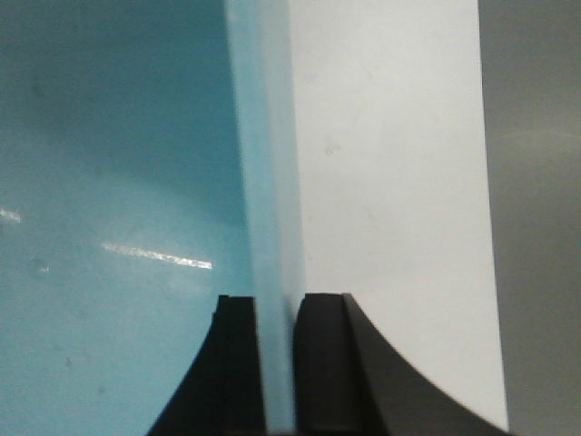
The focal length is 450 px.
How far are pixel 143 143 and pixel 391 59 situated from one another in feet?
0.555

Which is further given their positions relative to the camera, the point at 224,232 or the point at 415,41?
the point at 415,41

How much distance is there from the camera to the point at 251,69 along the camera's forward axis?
0.195 meters

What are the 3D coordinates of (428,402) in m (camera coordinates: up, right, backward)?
(-0.031, 0.022, -0.071)

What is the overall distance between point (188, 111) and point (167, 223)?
54 mm

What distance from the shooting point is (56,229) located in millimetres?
202

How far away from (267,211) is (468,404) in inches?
8.72

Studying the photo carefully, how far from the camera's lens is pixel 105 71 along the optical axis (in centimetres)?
20.1

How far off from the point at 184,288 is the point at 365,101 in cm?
16.7

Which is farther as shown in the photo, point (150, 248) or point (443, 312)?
point (443, 312)

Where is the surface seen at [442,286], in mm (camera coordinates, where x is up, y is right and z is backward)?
(-52, 95, -281)

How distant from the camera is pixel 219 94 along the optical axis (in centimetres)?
21.1

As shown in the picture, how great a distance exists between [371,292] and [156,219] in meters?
0.159

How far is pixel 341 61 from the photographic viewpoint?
0.941 ft

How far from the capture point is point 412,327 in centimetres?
29.1

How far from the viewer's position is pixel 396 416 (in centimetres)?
6.7

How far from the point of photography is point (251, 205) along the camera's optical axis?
210 millimetres

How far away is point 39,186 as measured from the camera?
201mm

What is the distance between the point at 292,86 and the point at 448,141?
0.351ft

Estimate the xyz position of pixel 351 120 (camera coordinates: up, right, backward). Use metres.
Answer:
(0.054, 0.040, -0.293)

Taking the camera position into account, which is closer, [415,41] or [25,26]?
[25,26]
